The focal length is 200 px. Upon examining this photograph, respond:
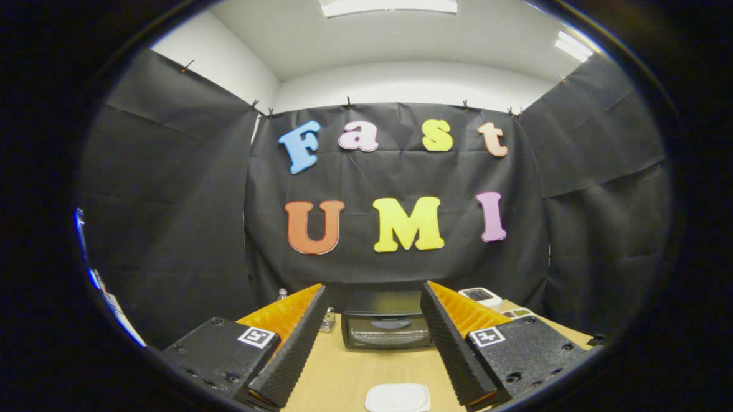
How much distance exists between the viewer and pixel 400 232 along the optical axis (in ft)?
3.21

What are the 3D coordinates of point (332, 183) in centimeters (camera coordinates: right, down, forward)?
(-18.0, -13.6, 107.3)

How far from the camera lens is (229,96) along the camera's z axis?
893 millimetres

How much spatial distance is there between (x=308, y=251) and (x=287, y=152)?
2.279 ft

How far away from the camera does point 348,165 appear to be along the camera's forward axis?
3.621 ft

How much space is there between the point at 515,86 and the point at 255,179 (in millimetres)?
2635

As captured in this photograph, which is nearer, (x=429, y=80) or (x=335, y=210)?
(x=335, y=210)

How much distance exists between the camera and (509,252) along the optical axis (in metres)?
0.91

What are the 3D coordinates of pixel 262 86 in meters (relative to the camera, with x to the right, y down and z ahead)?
(-1.157, -1.507, 1.641)

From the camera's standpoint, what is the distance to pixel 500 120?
1177 mm

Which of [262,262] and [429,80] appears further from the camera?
[429,80]

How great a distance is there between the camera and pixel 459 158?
1.10 metres

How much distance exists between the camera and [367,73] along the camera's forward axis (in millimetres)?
1585

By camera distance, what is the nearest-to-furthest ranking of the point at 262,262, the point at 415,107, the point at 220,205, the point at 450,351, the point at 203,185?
the point at 450,351
the point at 203,185
the point at 220,205
the point at 262,262
the point at 415,107

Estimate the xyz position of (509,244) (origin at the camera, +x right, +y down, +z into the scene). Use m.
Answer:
(0.802, 0.241, 0.920)

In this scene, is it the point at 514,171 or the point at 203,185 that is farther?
the point at 514,171

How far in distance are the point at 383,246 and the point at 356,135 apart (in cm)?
74.9

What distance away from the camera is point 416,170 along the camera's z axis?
1.08 meters

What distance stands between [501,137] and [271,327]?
157.8 cm

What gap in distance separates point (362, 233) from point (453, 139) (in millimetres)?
869

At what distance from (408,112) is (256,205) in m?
1.14

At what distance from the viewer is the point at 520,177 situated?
3.344ft

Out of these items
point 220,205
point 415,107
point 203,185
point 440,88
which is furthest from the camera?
point 440,88
